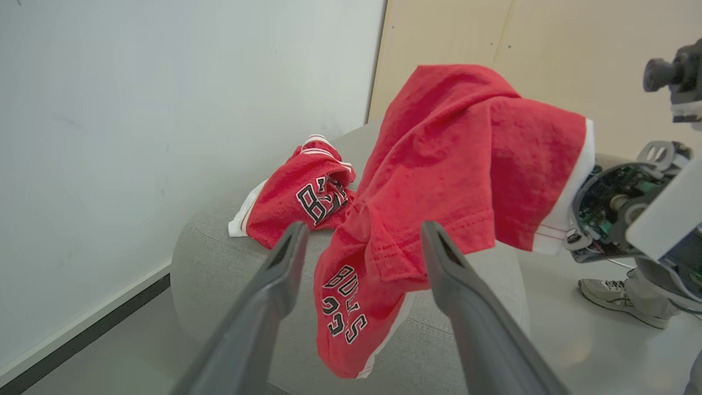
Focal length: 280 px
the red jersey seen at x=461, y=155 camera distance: 16 centimeters
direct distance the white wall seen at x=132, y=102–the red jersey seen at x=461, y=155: 61 centimeters
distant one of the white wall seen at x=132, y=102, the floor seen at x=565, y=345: The floor
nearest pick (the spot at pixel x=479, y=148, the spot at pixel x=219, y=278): The spot at pixel x=479, y=148
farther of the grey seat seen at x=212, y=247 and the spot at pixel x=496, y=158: The grey seat seen at x=212, y=247
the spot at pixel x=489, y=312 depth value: 7 centimeters
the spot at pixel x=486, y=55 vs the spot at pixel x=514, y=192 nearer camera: The spot at pixel x=514, y=192
